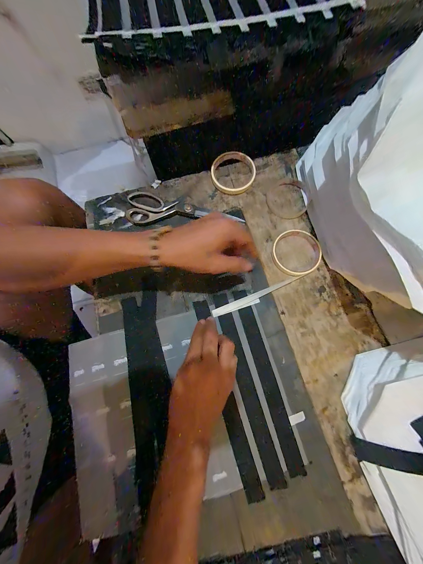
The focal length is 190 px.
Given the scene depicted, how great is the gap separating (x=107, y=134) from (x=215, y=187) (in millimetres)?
853

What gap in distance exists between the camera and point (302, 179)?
37.8cm

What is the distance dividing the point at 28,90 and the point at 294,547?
1385 mm

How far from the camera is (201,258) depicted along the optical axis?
238 mm

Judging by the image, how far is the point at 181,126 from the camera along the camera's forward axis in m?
0.41

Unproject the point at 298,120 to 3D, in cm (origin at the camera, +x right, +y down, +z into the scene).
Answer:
(17.7, -33.1, 38.5)

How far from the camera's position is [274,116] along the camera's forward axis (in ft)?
1.26

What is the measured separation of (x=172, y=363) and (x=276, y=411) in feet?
0.58

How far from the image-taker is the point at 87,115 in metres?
0.79

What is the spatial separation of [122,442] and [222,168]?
511mm

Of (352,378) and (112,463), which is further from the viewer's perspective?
(352,378)

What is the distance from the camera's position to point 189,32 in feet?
0.79

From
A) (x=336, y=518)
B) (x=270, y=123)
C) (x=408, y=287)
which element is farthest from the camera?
(x=270, y=123)

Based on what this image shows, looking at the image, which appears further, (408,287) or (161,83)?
(161,83)

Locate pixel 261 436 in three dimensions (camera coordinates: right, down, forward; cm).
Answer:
(7.6, 23.3, 28.4)

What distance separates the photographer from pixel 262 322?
0.33m

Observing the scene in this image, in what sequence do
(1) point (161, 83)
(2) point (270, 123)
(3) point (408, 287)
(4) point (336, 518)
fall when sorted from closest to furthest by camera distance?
(3) point (408, 287) < (4) point (336, 518) < (1) point (161, 83) < (2) point (270, 123)

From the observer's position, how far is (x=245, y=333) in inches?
12.91

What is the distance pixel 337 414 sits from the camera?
0.29 m

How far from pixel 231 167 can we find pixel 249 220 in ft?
0.42

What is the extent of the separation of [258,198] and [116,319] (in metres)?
0.35

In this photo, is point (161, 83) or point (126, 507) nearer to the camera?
point (126, 507)

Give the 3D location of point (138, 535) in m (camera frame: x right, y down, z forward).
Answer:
(-0.087, 0.304, 0.226)
